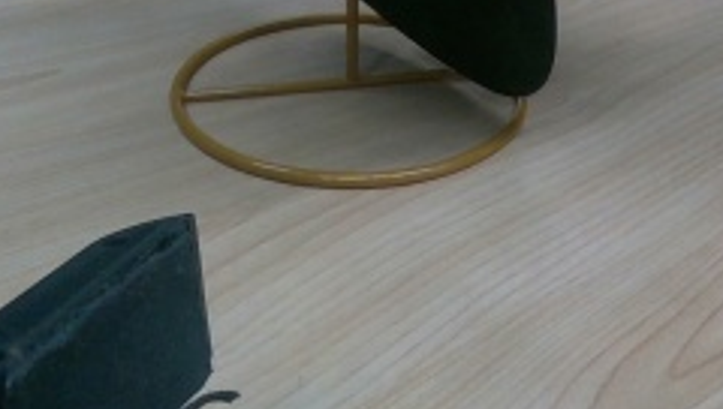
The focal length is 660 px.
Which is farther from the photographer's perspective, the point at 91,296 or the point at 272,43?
the point at 272,43

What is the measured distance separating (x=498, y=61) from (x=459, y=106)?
1.94 inches

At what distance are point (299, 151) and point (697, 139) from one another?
6.84 inches

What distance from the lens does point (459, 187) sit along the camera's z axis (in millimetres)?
249

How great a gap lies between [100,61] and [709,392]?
0.985ft

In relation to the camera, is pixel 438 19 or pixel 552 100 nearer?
pixel 438 19

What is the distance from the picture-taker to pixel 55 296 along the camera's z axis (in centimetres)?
7.6

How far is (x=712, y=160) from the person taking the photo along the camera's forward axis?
0.262 metres

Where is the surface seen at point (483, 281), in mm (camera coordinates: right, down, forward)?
(40, 25, 208)

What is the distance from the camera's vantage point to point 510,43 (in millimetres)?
238

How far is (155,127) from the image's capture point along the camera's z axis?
0.933 feet

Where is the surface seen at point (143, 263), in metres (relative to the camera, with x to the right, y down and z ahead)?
(-0.026, 0.007, 0.084)

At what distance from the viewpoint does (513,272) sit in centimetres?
21.1

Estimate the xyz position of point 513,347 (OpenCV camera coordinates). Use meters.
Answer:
(0.044, 0.042, 0.186)

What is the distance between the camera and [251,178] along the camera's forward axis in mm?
255

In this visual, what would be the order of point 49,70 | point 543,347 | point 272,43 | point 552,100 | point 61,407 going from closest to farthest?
1. point 61,407
2. point 543,347
3. point 552,100
4. point 49,70
5. point 272,43

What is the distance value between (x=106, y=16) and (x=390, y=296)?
26.2cm

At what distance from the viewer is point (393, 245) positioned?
0.223 metres

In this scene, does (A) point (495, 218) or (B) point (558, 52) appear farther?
(B) point (558, 52)

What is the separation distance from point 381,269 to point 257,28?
0.191 m

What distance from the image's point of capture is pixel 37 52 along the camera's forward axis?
0.342 metres

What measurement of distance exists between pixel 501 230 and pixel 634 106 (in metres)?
0.121

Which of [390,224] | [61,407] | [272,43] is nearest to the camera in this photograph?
[61,407]
